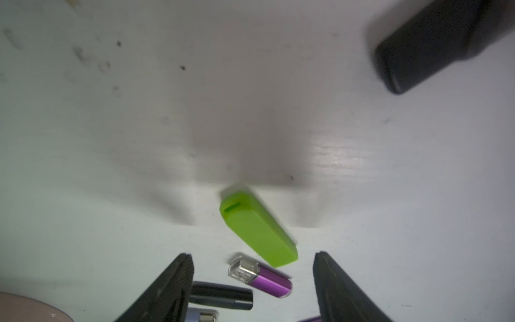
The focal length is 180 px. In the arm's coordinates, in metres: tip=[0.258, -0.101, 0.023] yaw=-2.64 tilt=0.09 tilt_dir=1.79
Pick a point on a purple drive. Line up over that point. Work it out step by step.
Purple drive: at (261, 279)
Where the gripper would land: (255, 245)
Gap right in the picture ≈ 0.003 m
Gap up in the picture ≈ -0.040 m
Picture right, in the arm's axes = (cos(yaw), sin(yaw)) = (cos(-2.64), sin(-2.64)) = (-0.877, -0.481)
Picture up, in the arm's axes = (-sin(yaw), cos(yaw)) = (0.481, -0.877)
Move = gap right × picture right + gap up × picture up = 0.003 × (-0.877, -0.481) + (-0.040) × (0.481, -0.877) = (-0.022, 0.034) m
Target = tip + move = (0.258, -0.101) + (-0.022, 0.034) = (0.236, -0.067) m
Length of the move = √((-0.022)² + 0.034²) = 0.040 m
Lined up to begin with (within 0.02 m)? 0.040 ≥ 0.02, so no
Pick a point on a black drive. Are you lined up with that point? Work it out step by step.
Black drive: at (222, 296)
Where the gripper would land: (255, 245)
Gap right in the picture ≈ -0.027 m
Gap up in the picture ≈ -0.070 m
Picture right, in the arm's axes = (cos(yaw), sin(yaw)) = (cos(-2.64), sin(-2.64)) = (-0.877, -0.481)
Picture up, in the arm's axes = (-sin(yaw), cos(yaw)) = (0.481, -0.877)
Move = gap right × picture right + gap up × picture up = -0.027 × (-0.877, -0.481) + (-0.070) × (0.481, -0.877) = (-0.010, 0.074) m
Target = tip + move = (0.258, -0.101) + (-0.010, 0.074) = (0.248, -0.027) m
Length of the move = √((-0.010)² + 0.074²) = 0.075 m
Lined up (within 0.02 m)? 0.075 ≥ 0.02, so no
